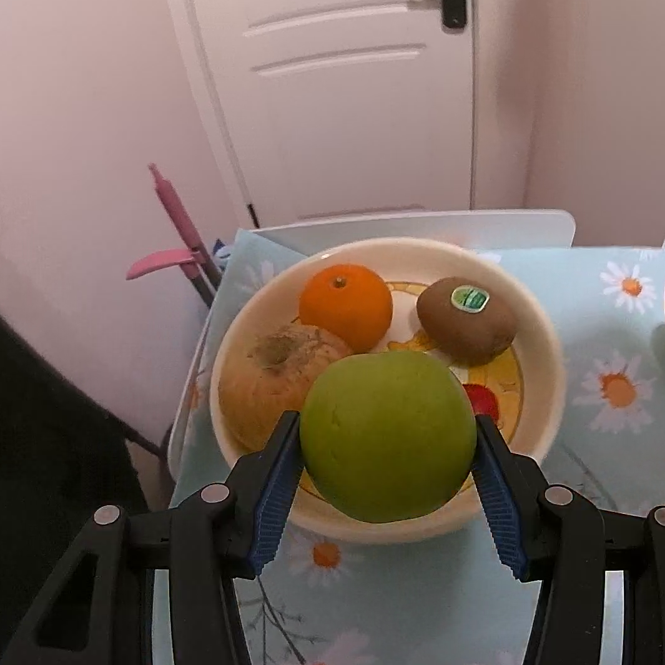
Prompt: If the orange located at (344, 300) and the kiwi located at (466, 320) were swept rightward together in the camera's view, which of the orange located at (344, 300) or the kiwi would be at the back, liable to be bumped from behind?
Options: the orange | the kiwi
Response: the orange

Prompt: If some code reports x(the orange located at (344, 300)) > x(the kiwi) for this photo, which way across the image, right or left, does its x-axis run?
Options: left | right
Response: left

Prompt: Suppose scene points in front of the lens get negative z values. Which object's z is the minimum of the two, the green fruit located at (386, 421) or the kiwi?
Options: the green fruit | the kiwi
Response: the kiwi

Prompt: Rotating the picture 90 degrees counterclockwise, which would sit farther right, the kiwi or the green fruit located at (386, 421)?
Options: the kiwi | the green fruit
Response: the green fruit

